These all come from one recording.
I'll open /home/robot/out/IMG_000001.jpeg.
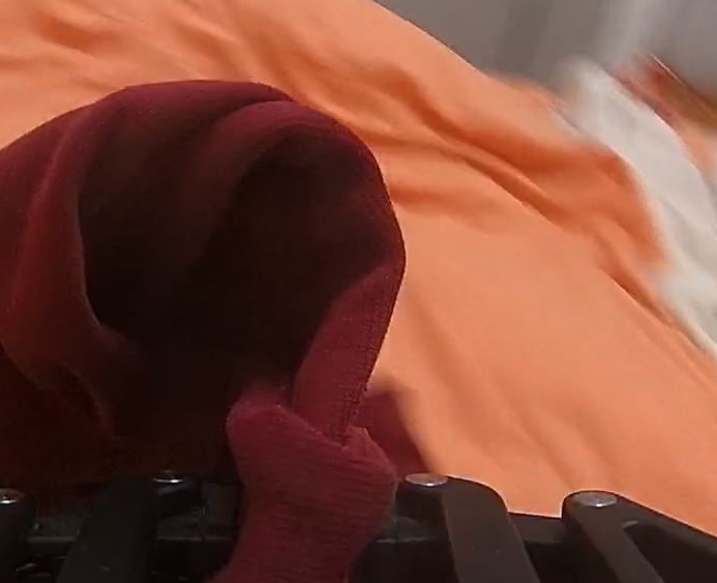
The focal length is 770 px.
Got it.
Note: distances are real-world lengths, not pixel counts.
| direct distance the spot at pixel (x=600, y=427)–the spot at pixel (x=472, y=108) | 48 centimeters |
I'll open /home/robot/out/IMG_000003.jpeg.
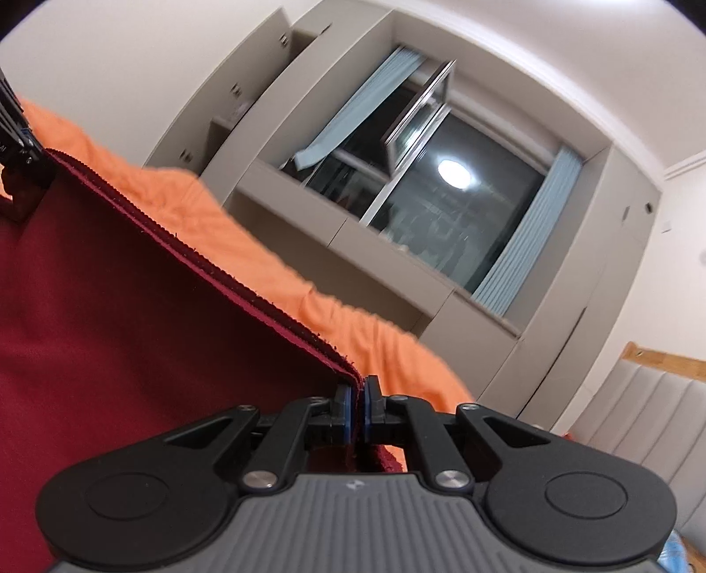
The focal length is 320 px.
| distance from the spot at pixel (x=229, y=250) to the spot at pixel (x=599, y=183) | 217 centimeters |
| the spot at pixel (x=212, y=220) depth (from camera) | 108 centimeters |
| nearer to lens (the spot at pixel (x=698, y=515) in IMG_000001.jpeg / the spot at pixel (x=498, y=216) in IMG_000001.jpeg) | The spot at pixel (x=698, y=515) in IMG_000001.jpeg |
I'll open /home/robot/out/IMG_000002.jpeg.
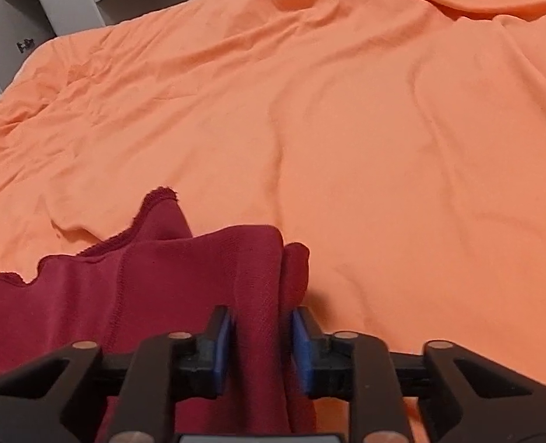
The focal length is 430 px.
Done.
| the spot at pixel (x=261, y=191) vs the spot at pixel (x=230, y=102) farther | The spot at pixel (x=230, y=102) |
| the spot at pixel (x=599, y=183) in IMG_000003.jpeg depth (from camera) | 158 centimeters |
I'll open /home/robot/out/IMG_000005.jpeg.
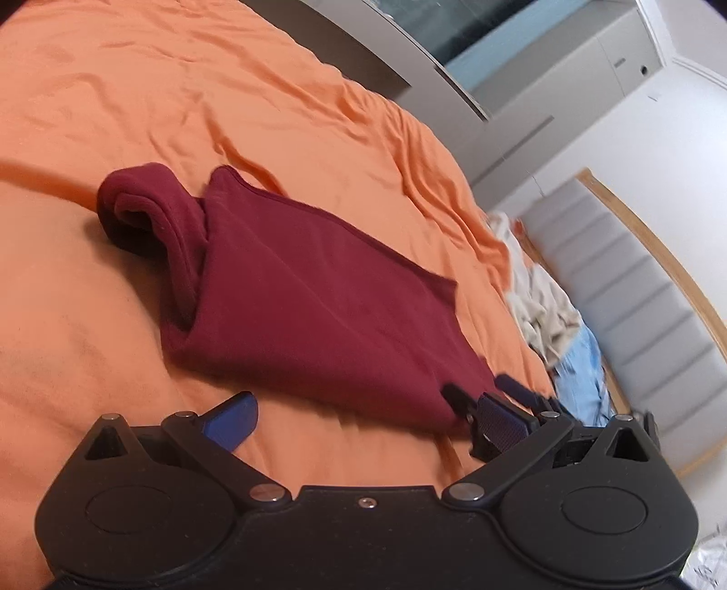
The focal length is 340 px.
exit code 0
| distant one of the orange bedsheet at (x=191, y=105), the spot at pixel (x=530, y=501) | The orange bedsheet at (x=191, y=105) |
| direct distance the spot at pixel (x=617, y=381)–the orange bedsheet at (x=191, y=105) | 146 centimeters |
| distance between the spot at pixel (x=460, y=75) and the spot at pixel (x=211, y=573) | 252 centimeters |
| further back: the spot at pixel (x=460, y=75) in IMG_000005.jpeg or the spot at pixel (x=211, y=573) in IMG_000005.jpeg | The spot at pixel (x=460, y=75) in IMG_000005.jpeg |
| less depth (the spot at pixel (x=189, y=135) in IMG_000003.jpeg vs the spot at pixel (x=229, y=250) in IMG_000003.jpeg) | The spot at pixel (x=229, y=250) in IMG_000003.jpeg |
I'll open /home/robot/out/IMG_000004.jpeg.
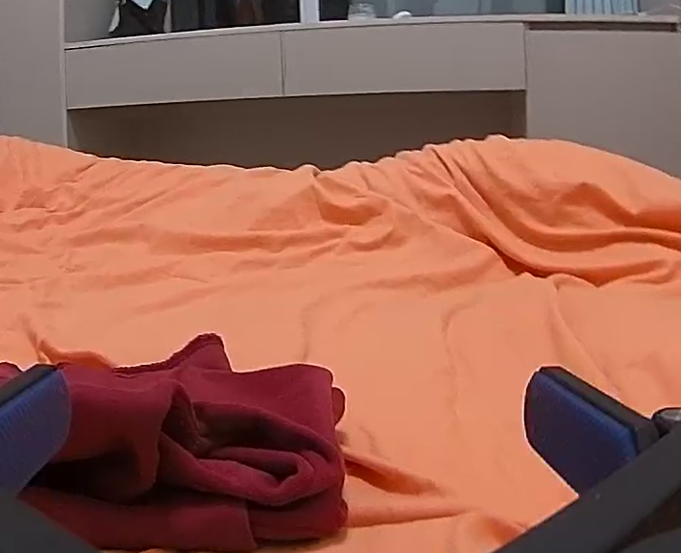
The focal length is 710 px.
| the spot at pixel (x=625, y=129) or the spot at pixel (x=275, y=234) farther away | The spot at pixel (x=625, y=129) |
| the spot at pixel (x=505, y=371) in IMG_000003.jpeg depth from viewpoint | 165 centimeters |
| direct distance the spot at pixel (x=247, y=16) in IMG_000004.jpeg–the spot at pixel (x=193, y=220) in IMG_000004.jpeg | 179 centimeters |
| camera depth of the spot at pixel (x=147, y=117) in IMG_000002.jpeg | 62 centimeters |
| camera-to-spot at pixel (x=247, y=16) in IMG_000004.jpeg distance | 266 centimeters |
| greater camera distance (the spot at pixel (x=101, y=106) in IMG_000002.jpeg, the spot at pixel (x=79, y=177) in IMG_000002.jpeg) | The spot at pixel (x=101, y=106) in IMG_000002.jpeg |
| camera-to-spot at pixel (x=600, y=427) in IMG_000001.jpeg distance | 46 centimeters |
